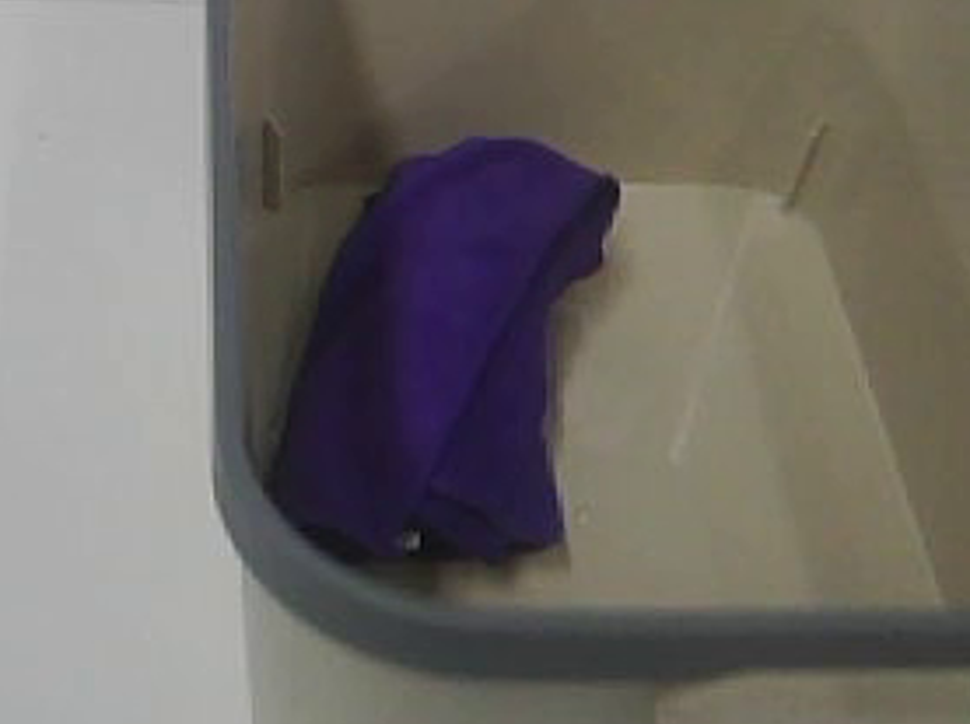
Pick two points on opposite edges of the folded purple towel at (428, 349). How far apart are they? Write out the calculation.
Real span ≈ 8.1 cm
Edge pixels: (311, 330), (556, 371)
Span in pixels = sqrt((556 - 311)^2 + (371 - 330)^2) = 248 px
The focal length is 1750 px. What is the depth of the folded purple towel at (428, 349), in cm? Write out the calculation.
Depth = focal length * real span / span in pixels = 1750 * 8.1 / 248 = 57.2 cm
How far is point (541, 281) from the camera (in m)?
0.57
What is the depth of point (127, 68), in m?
0.69
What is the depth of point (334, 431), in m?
0.54
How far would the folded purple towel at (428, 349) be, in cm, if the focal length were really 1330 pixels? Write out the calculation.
Depth = focal length * real span / span in pixels = 1330 * 8.1 / 248 = 43.4 cm
